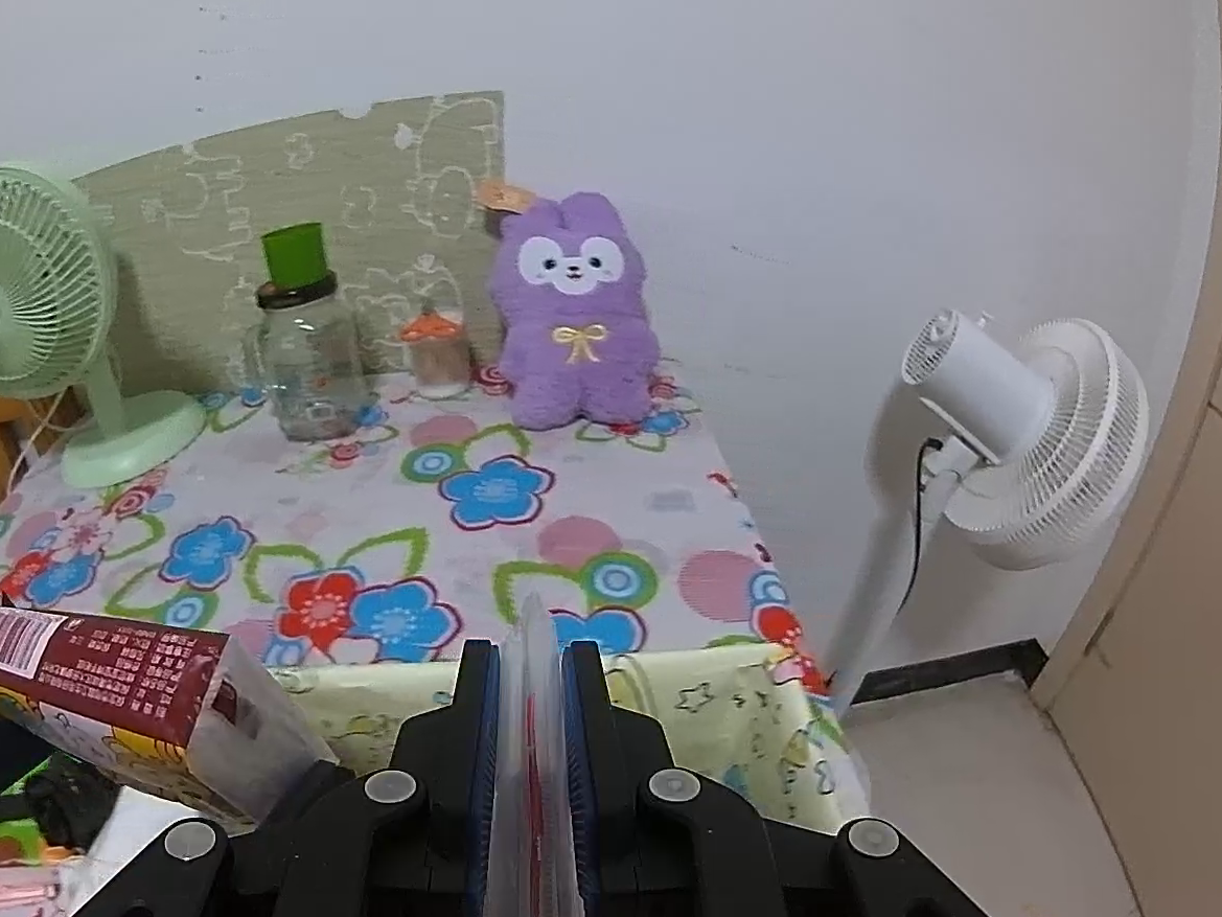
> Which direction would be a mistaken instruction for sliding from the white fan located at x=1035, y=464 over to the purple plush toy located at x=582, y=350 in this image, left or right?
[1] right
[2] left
1
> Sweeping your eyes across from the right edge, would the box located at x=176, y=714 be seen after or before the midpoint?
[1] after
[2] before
1
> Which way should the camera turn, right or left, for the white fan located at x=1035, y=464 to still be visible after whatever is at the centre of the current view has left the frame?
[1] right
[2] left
1
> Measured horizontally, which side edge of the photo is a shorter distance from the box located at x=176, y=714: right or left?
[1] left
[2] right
1
